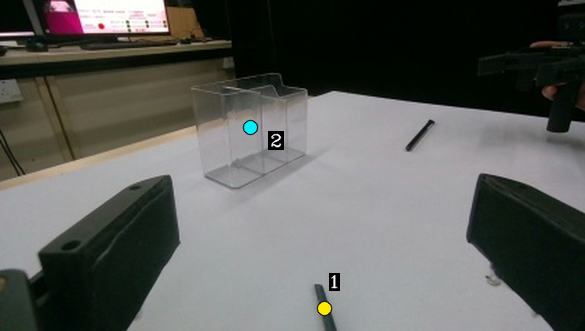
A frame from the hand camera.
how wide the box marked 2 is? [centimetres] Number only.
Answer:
13.3
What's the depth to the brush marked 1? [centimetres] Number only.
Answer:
17.7
